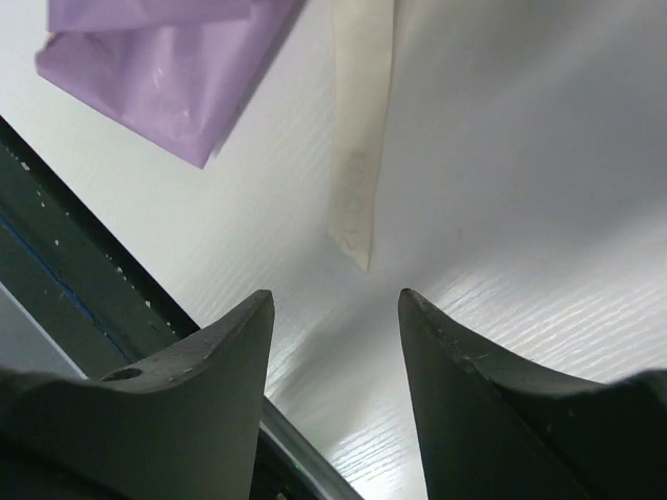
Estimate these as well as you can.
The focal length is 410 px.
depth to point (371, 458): 27.1 centimetres
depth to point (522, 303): 20.2 centimetres
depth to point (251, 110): 22.1 centimetres
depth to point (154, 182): 26.1 centimetres
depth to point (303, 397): 27.5 centimetres
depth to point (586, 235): 18.2 centimetres
